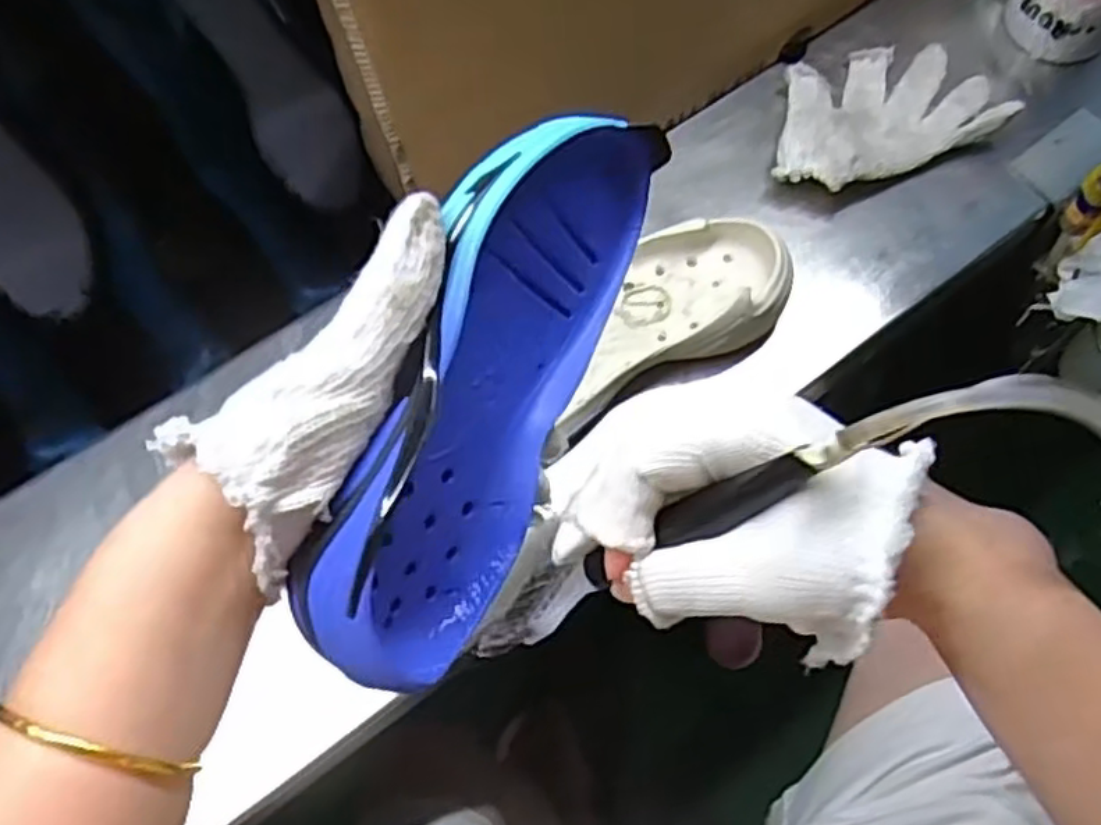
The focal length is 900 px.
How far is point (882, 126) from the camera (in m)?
0.623
